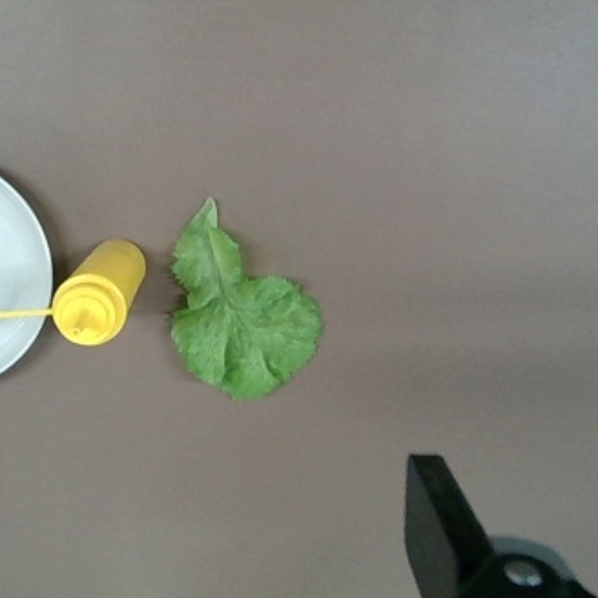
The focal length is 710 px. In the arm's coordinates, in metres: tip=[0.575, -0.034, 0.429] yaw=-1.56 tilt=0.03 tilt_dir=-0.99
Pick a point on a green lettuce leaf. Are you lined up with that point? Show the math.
Green lettuce leaf: pixel (245, 319)
Going straight down, the gripper lands at: (219, 238)
Gap right in the picture ≈ 0.020 m
Gap up in the picture ≈ -0.069 m
Picture right, in the arm's axes = (cos(yaw), sin(yaw)) = (cos(-1.56), sin(-1.56)) = (0.011, -1.000)
Picture up, in the arm's axes = (-sin(yaw), cos(yaw)) = (1.000, 0.011)
Move = gap right · picture right + gap up · picture up = 0.020 · (0.011, -1.000) + (-0.069) · (1.000, 0.011) = (-0.069, -0.021) m
Target = tip + move = (0.575, -0.034) + (-0.069, -0.021) = (0.506, -0.055) m
Distance to move = √((-0.069)² + (-0.021)²) = 0.072 m
Lined up (within 0.02 m)? 0.072 ≥ 0.02, so no
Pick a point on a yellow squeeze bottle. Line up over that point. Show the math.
Yellow squeeze bottle: pixel (99, 290)
Going straight down, the gripper lands at: (219, 238)
Gap right in the picture ≈ -0.075 m
Gap up in the picture ≈ -0.015 m
Picture right, in the arm's axes = (cos(yaw), sin(yaw)) = (cos(-1.56), sin(-1.56)) = (0.011, -1.000)
Picture up, in the arm's axes = (-sin(yaw), cos(yaw)) = (1.000, 0.011)
Move = gap right · picture right + gap up · picture up = -0.075 · (0.011, -1.000) + (-0.015) · (1.000, 0.011) = (-0.016, 0.075) m
Target = tip + move = (0.575, -0.034) + (-0.016, 0.075) = (0.559, 0.041) m
Distance to move = √((-0.016)² + 0.075²) = 0.077 m
Lined up before moving (within 0.02 m)? 0.077 ≥ 0.02, so no
